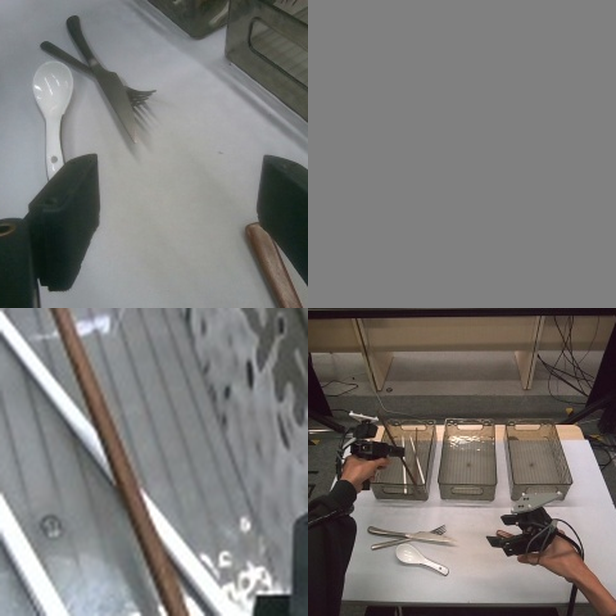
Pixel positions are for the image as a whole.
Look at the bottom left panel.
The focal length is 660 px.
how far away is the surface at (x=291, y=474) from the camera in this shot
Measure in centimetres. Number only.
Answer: 22.5
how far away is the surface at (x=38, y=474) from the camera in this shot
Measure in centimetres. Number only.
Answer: 23.9
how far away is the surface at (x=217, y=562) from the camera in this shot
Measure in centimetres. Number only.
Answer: 23.9
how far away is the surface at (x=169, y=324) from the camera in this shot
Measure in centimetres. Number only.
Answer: 28.5
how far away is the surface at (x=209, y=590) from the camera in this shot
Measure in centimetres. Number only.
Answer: 22.8
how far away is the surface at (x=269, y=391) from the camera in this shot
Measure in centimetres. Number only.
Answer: 23.1
